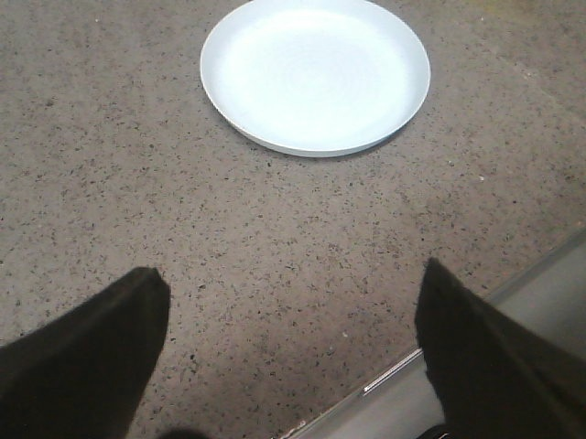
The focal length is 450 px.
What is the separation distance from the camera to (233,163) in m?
0.330

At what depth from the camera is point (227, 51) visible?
381 millimetres

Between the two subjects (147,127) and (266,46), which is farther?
(266,46)

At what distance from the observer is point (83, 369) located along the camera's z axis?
0.078 m

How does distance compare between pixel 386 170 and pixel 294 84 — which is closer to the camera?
pixel 386 170

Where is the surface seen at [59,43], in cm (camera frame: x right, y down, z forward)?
(-20.3, -13.5, 39.3)

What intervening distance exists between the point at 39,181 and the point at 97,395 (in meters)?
0.279

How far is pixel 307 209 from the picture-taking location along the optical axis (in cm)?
31.0

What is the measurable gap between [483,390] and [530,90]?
0.360 m

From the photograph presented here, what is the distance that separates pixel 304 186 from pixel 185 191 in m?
0.084

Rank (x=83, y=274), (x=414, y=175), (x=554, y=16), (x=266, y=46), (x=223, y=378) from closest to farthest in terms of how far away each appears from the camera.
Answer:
1. (x=223, y=378)
2. (x=83, y=274)
3. (x=414, y=175)
4. (x=266, y=46)
5. (x=554, y=16)

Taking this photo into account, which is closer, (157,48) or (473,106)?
(473,106)

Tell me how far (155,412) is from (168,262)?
86 mm

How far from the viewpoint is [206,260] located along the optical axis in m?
0.289

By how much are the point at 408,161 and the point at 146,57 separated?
0.237 meters

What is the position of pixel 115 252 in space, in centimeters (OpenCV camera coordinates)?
(-11.4, 3.5, 29.0)

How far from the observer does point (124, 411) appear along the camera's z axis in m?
0.092

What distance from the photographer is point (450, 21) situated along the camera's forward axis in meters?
0.422

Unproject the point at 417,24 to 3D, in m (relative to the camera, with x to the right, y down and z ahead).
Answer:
(0.115, -0.163, 0.420)

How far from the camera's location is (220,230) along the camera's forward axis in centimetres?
30.0

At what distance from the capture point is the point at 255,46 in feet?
1.285

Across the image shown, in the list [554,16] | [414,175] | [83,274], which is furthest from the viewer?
[554,16]

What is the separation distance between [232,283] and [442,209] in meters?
0.153
